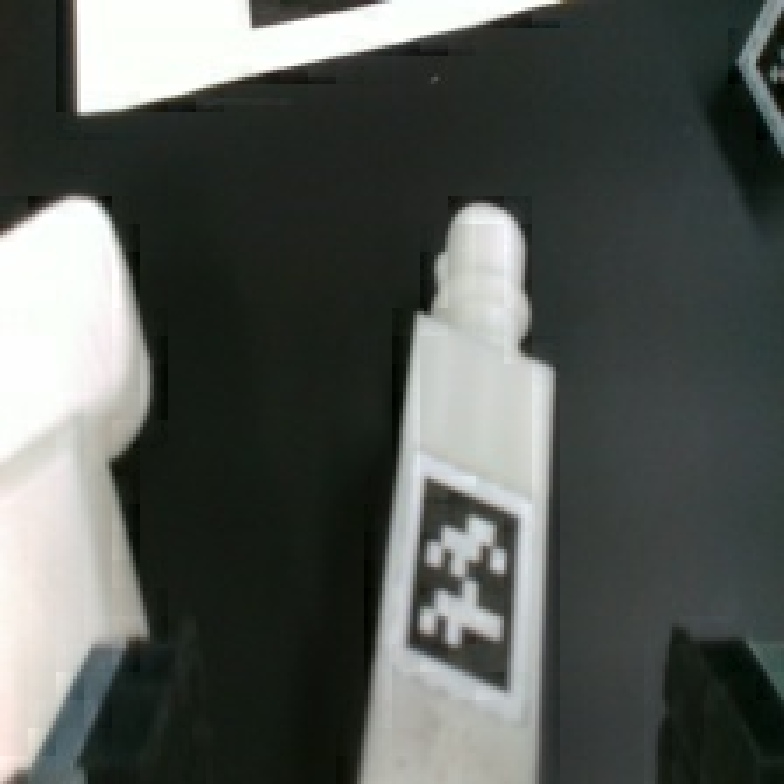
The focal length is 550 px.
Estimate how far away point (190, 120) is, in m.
0.167
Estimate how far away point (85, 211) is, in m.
0.131
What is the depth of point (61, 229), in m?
0.129
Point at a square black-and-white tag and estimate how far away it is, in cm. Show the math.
Location: (463, 607)
Opposite edges: (404, 583), (527, 589)
Size in the image = √((527 - 404)² + (589 - 583)²) = 123 px
Physical size ≈ 2.4 cm
Depth = focal length · physical size / size in the image = 550 · 2.4 / 123 = 10.7 cm
